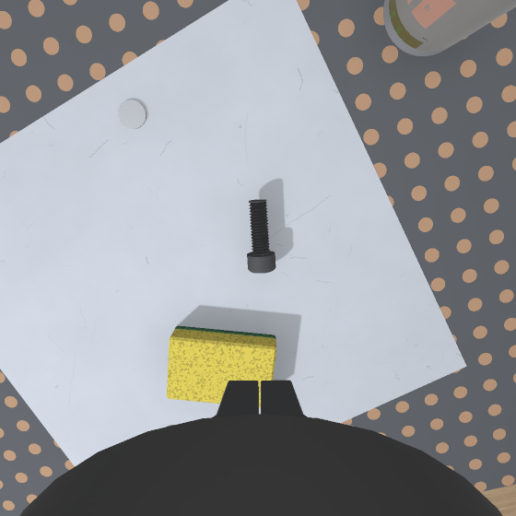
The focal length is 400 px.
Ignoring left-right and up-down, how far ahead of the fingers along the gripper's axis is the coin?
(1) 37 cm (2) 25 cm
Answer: 2
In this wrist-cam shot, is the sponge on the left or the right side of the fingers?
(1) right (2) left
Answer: 2
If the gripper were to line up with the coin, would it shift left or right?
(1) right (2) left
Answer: 2
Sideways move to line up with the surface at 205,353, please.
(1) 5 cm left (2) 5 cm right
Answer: 1
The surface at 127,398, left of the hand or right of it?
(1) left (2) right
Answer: 1
